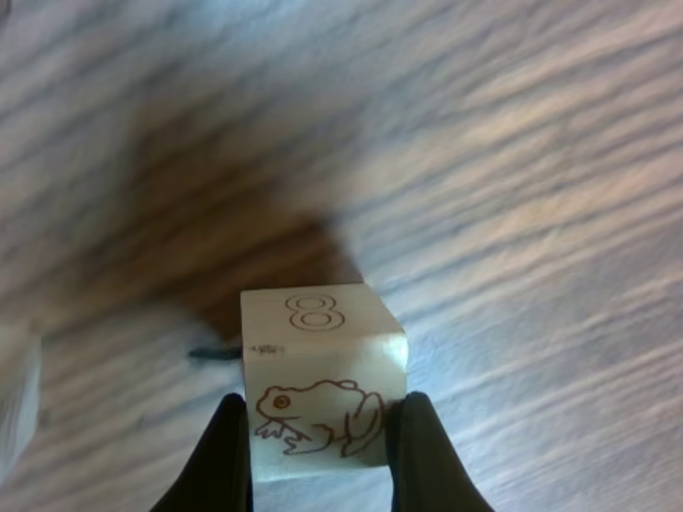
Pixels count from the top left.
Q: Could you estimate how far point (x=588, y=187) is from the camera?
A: 11.8 centimeters
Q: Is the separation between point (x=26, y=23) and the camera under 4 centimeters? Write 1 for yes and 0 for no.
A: 0
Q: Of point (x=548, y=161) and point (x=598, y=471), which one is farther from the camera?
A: Point (x=598, y=471)
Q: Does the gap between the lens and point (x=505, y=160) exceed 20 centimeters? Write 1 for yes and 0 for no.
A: 0
